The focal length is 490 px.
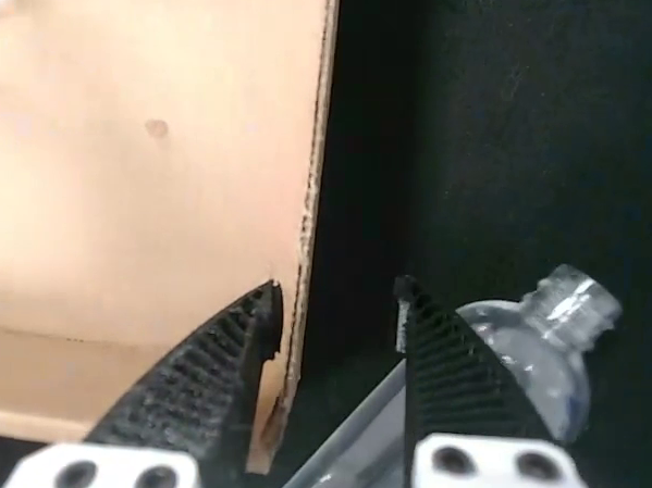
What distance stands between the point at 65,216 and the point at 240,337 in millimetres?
89

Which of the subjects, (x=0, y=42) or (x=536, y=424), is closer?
(x=536, y=424)

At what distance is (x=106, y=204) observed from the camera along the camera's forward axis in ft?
0.516

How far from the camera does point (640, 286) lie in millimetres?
147

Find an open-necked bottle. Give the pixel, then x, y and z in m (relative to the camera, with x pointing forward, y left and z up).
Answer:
(545,337), at (0.122, -0.053, -0.023)

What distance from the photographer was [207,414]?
0.287 feet

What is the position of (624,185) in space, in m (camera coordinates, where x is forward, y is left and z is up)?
(0.146, -0.087, 0.017)

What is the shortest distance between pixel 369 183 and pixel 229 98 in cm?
5.0

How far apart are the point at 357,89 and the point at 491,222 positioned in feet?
0.187

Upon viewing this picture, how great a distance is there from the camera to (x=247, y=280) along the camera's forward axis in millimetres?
153

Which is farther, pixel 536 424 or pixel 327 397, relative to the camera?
pixel 327 397

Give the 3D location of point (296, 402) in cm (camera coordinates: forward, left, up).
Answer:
(15.5, 0.9, -4.9)

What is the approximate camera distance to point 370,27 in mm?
150

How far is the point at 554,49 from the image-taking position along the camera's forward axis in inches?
5.79

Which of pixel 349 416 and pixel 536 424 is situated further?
pixel 349 416

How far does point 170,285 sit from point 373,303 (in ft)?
0.209

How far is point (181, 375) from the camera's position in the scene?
95 millimetres

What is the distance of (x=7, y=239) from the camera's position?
0.529 ft
